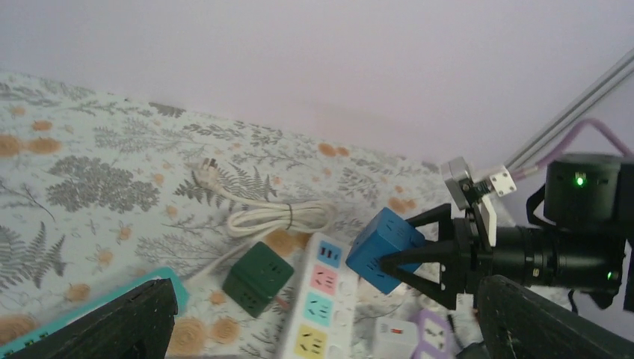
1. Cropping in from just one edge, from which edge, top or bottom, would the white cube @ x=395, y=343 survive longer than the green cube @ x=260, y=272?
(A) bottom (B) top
(B) top
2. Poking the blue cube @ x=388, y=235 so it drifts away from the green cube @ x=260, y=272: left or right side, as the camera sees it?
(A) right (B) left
(B) left
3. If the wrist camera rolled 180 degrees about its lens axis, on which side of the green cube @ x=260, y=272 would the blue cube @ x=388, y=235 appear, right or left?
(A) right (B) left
(B) left
